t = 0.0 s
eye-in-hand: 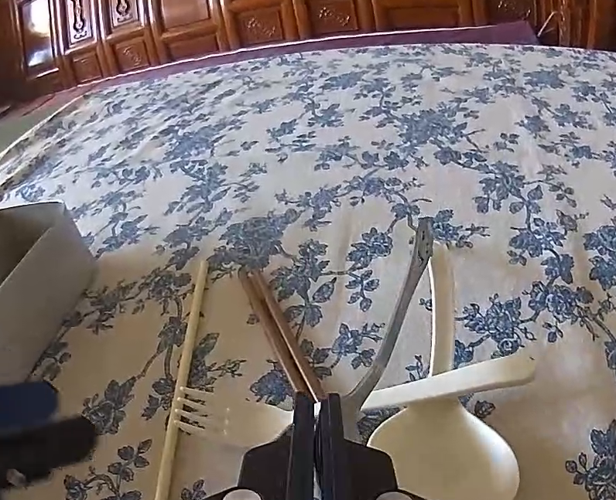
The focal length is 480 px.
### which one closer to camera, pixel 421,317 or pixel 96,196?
Pixel 421,317.

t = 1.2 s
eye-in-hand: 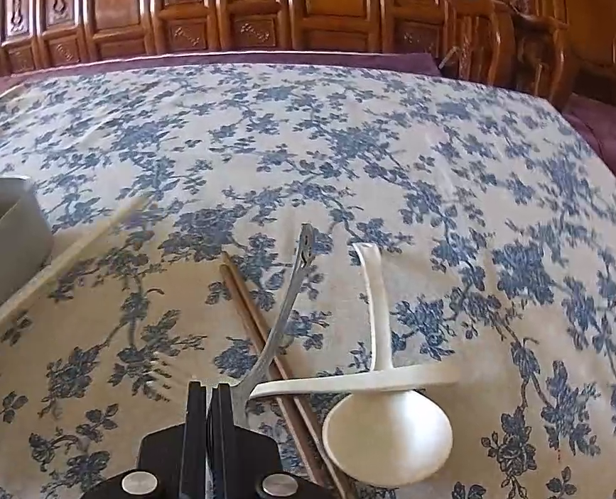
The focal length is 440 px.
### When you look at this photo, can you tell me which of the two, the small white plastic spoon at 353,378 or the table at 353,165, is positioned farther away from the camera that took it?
The table.

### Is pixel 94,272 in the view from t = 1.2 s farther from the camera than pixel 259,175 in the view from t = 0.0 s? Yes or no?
No.

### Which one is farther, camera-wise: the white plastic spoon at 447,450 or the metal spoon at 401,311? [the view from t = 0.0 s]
The metal spoon.

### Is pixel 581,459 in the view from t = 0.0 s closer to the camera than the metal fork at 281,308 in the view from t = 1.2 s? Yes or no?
Yes.

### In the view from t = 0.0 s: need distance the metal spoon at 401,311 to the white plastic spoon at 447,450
92mm.

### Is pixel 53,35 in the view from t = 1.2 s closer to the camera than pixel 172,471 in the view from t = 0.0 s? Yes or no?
No.

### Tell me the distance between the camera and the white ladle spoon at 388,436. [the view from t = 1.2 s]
175mm.

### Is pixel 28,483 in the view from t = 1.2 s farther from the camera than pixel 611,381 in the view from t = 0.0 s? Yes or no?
No.

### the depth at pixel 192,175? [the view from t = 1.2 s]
365mm.

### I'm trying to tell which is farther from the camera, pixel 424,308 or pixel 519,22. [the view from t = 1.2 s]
Pixel 519,22.

